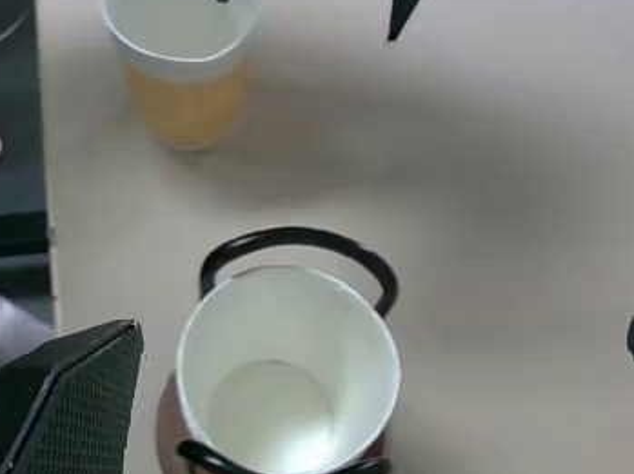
Guess how far the surface at [449, 226] is from the lens. [meters] Approx. 0.395 metres.
Guess how far the surface at [13, 400] is from the lens. [meters] Approx. 0.072 metres.
Guess how far the surface at [505, 253] is from the lens. [meters] Approx. 0.392 metres.
Guess how far the surface at [231, 104] is from the lens. [meters] Approx. 0.376 metres.
